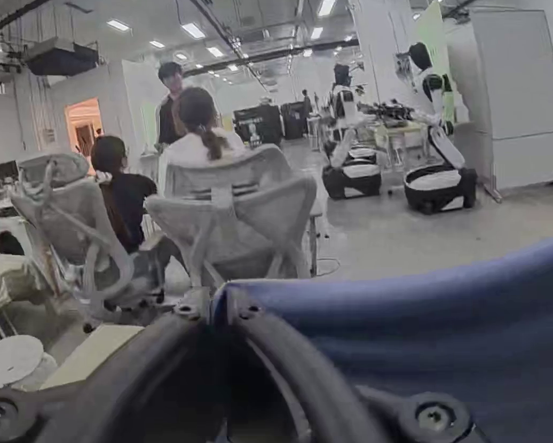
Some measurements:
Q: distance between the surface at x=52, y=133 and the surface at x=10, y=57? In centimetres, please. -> 217.9 cm
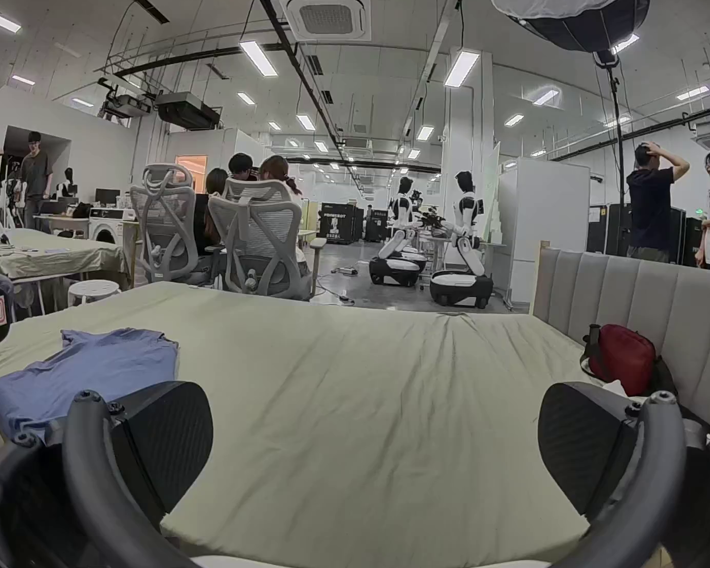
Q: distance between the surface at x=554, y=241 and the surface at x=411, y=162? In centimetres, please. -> 593.0 cm
